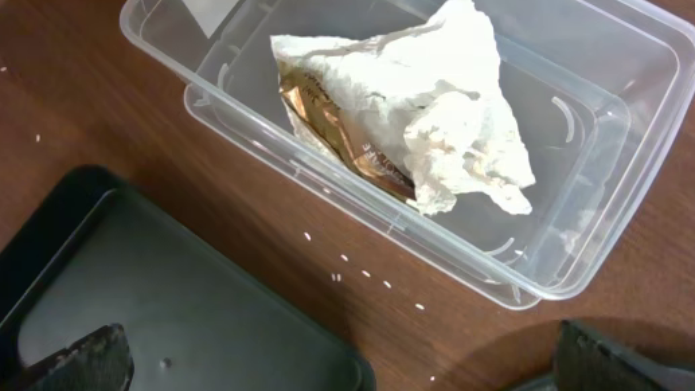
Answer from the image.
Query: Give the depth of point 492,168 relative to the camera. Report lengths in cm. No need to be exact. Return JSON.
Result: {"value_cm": 33}
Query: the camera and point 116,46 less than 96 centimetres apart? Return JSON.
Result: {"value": true}
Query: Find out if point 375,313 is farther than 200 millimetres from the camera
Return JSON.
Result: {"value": true}
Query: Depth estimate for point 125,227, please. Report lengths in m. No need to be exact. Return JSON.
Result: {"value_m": 0.35}
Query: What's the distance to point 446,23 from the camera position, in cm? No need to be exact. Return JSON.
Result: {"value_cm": 34}
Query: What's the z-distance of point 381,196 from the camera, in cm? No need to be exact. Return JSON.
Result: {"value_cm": 25}
